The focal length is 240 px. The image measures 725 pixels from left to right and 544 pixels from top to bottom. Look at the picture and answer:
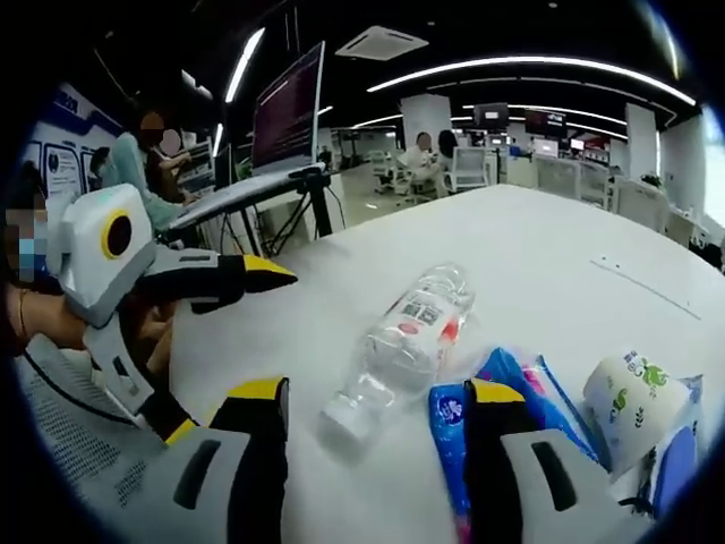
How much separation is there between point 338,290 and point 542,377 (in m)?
0.25

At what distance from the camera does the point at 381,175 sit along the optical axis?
4.30m

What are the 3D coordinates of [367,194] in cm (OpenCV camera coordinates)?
(-9.7, -162.9, 454.1)

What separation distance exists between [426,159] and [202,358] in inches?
131.15

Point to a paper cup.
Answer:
(628, 415)

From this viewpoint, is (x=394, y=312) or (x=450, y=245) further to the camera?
(x=450, y=245)

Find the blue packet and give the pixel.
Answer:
(532, 380)

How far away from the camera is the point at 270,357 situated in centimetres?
21.1

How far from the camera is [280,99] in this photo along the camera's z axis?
38.1 cm

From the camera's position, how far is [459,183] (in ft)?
8.18

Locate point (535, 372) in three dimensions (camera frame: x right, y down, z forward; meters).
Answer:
(0.132, 0.077, 0.149)

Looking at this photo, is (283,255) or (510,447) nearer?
(510,447)

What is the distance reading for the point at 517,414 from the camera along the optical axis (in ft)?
0.21

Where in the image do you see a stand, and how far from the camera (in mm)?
(322, 206), 553 mm

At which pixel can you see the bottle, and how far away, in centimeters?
(402, 340), 14.4 centimeters

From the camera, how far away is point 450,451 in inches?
4.48

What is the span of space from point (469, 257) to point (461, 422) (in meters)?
0.26

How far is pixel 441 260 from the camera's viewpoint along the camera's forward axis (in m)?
0.34

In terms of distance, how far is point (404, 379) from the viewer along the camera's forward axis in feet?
0.48

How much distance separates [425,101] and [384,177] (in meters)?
2.49

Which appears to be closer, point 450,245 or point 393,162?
point 450,245
